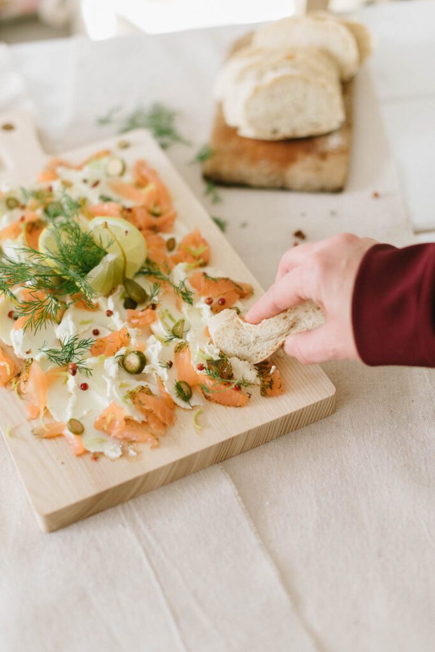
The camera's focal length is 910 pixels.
Operator: Estimate the physical length of the lime slice at (123, 239) from the picture. No need to be exact.
Robot: around 5 centimeters
